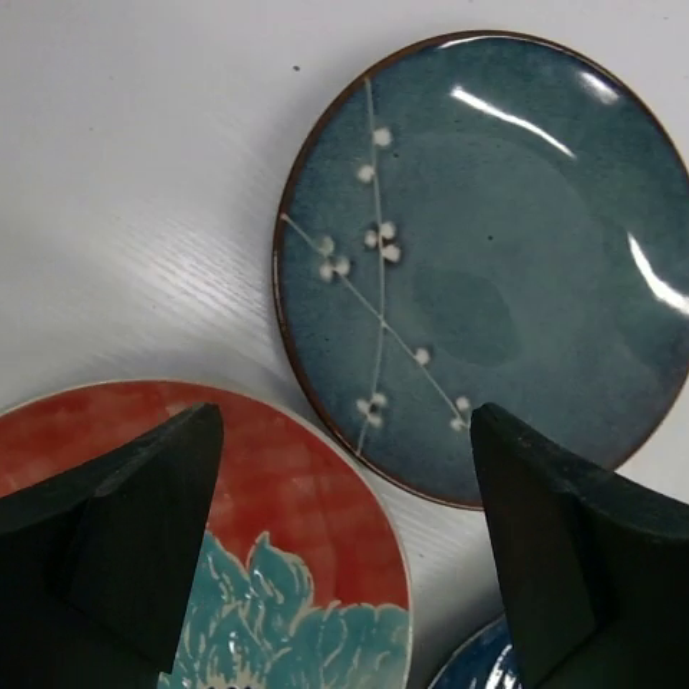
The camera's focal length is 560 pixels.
[request] How should I move, left or right, to get my gripper in line with the blue plate at 481,663?
[reply] Right, no doubt.
